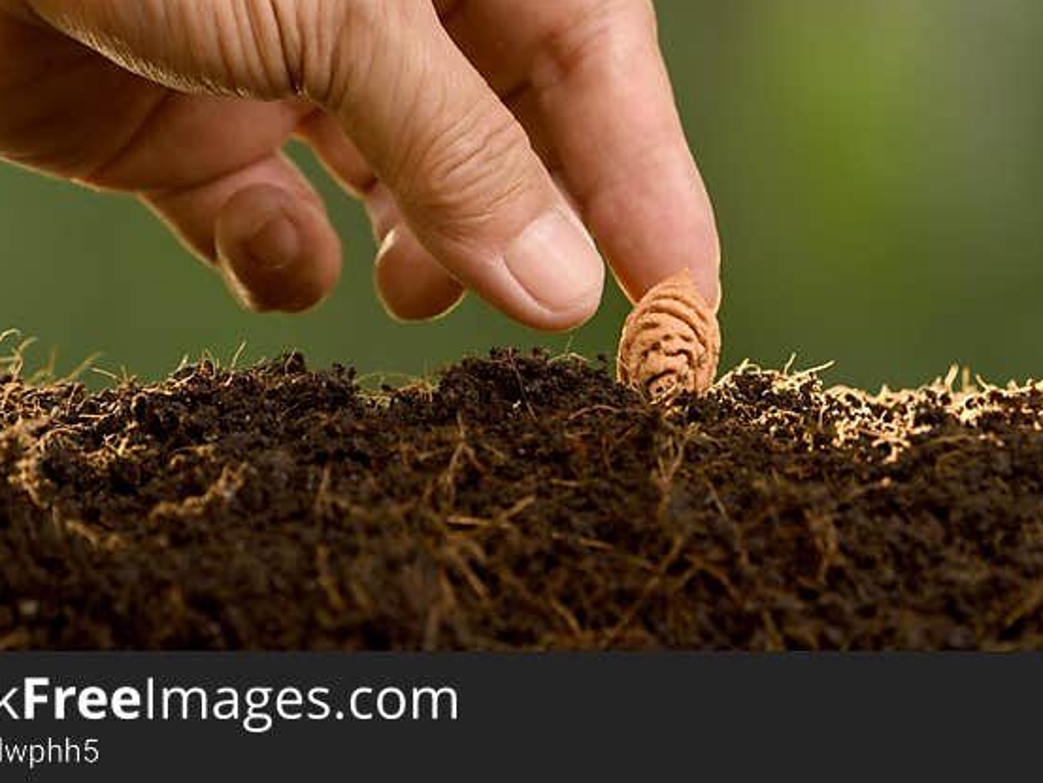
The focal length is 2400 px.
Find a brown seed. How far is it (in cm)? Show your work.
Location: (670, 340)
Opposite edges: (655, 399), (687, 272)
Span in the image = sqrt((687 - 655)^2 + (399 - 272)^2) = 131 px
Actual span ≈ 2.0 cm
Depth = focal length * actual span / span in the image = 2400 * 2.0 / 131 = 36.6 cm
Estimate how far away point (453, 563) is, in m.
0.287
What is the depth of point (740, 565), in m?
0.289
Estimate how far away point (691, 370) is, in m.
0.364
